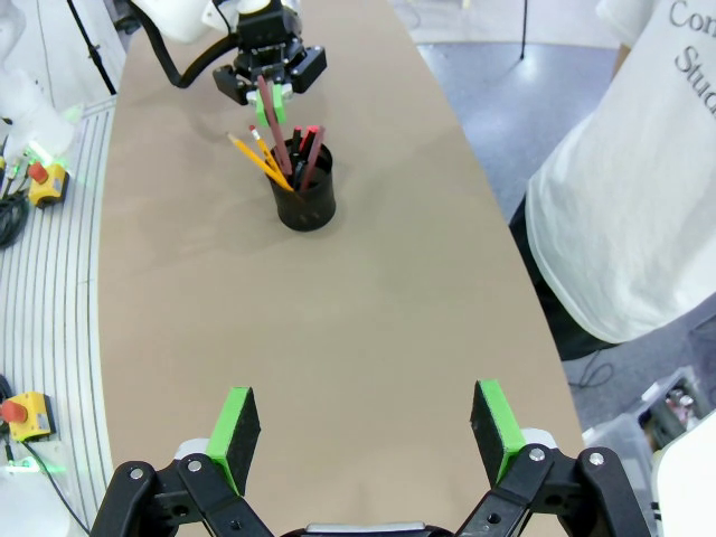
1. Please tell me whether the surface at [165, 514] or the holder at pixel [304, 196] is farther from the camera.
the holder at pixel [304, 196]
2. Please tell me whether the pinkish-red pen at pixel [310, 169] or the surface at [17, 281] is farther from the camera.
the surface at [17, 281]
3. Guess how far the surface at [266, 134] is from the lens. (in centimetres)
That's 61.3 centimetres.
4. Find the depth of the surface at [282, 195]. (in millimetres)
I'd say 481 millimetres.
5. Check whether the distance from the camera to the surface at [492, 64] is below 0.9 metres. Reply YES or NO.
NO
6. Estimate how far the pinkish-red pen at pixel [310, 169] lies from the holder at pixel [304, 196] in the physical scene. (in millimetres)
Looks like 34 millimetres.
